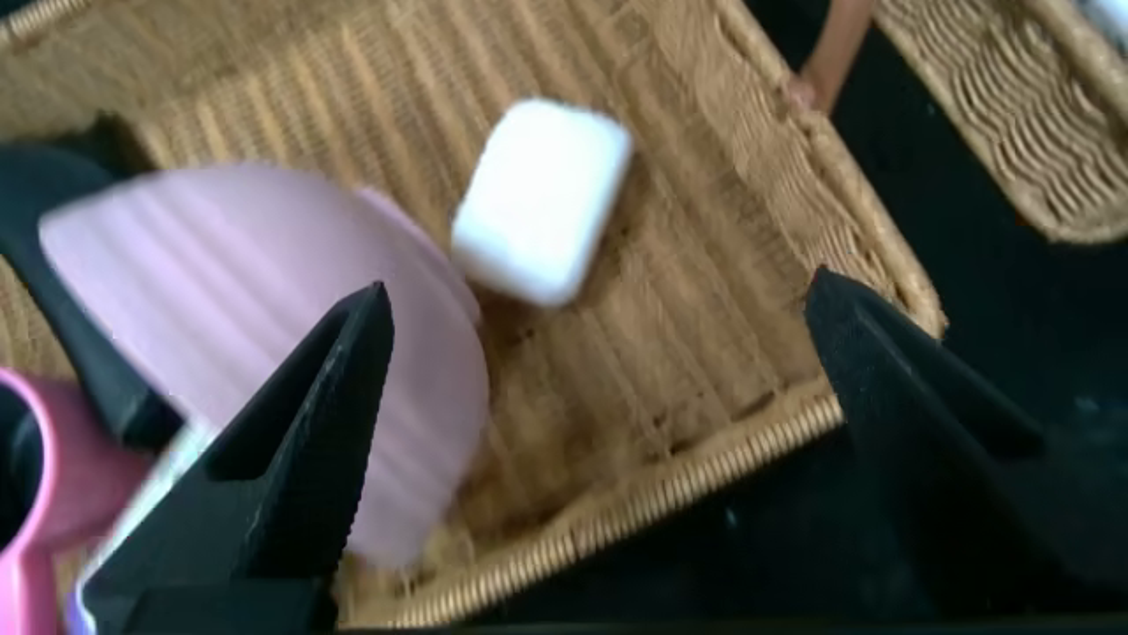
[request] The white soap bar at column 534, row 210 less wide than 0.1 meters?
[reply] Yes.
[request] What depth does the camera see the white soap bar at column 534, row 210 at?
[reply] 0.232 meters.
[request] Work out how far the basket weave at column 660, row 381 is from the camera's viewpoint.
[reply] 0.246 meters.
